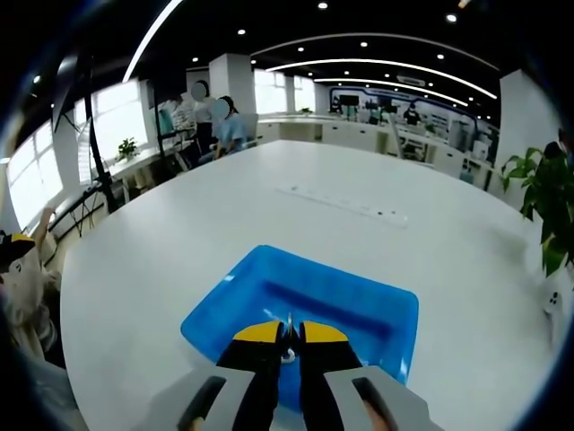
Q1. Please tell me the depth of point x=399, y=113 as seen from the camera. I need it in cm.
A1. 371 cm

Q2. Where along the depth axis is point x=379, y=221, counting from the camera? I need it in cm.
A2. 32 cm

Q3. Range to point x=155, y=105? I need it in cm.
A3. 103 cm

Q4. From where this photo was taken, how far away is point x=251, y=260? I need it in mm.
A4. 187 mm

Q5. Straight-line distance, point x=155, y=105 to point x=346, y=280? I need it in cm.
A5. 184 cm

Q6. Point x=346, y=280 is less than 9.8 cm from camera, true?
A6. no

